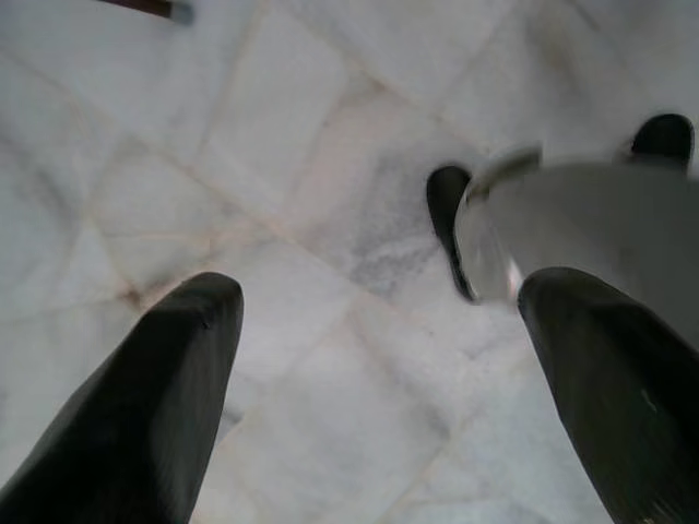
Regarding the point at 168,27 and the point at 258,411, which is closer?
the point at 168,27

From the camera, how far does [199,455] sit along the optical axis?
0.074 metres

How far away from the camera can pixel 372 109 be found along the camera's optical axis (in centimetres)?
59.6

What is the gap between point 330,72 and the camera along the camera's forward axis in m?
0.591

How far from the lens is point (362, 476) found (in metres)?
0.733

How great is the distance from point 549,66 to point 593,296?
58.2 cm

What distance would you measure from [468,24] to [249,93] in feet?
0.991

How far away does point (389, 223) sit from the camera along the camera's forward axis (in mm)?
629

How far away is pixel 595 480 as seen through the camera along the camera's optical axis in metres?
0.078

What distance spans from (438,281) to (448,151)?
0.601 feet

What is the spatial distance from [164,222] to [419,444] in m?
0.532

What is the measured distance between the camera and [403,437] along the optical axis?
70.8cm

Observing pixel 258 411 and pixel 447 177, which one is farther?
pixel 258 411

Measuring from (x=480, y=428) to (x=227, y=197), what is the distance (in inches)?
20.68

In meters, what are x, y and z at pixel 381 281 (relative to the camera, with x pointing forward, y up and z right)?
(0.651, -0.032, 0.041)

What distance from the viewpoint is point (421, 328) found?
26.02 inches

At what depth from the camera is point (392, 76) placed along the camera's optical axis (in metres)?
0.584

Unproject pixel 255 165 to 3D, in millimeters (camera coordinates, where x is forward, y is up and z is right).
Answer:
(632, 135, -141)

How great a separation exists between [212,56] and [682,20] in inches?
23.44

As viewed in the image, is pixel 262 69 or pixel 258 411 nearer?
pixel 262 69

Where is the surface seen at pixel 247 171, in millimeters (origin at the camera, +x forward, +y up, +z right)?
(636, 126, -153)
